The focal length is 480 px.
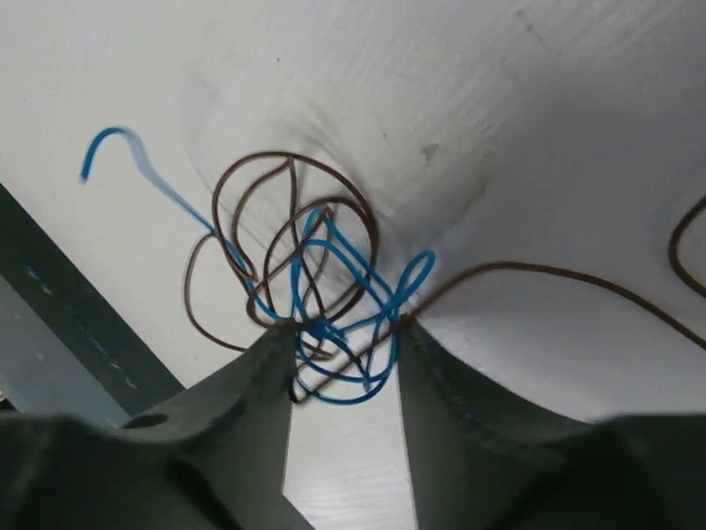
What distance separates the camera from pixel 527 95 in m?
0.10

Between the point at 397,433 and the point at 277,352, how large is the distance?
10.3 centimetres

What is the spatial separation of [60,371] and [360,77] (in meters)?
0.45

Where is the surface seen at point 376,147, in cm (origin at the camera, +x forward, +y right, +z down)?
(13.2, 0.6, -3.2)

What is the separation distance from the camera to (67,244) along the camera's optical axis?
0.917 ft

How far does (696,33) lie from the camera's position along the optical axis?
0.277 ft

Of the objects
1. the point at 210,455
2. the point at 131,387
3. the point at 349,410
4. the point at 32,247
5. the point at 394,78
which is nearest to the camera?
the point at 210,455

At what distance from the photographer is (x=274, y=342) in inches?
4.58

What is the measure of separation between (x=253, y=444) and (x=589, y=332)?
9.1 cm

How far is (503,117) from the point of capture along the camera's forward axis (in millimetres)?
109

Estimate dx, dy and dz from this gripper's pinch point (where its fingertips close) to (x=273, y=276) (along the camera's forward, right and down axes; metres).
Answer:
(0.036, -0.029, -0.015)

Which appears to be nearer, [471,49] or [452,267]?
[471,49]

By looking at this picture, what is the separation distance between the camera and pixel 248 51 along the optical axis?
0.14 m

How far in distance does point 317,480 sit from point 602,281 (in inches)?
7.76

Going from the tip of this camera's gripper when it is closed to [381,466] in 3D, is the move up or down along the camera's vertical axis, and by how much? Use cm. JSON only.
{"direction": "down", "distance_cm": 7.2}

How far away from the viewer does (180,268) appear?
0.729ft

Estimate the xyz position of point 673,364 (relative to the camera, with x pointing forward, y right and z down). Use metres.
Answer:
(0.117, 0.079, 0.025)

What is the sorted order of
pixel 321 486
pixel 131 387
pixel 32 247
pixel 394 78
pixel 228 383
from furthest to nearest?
1. pixel 131 387
2. pixel 32 247
3. pixel 321 486
4. pixel 394 78
5. pixel 228 383

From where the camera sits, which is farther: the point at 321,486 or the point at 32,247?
the point at 32,247

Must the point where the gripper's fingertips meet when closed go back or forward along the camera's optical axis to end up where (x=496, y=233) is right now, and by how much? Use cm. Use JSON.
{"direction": "back", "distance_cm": 2.4}

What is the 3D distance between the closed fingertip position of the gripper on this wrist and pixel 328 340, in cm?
3.9

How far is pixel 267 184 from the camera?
0.533 feet

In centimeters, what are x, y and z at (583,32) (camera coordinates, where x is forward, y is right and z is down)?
(9.3, 4.5, -4.6)

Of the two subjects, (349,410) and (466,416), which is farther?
(349,410)

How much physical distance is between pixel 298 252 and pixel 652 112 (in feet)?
0.37

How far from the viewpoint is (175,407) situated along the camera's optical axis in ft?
0.27

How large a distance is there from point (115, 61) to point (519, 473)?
18.9 cm
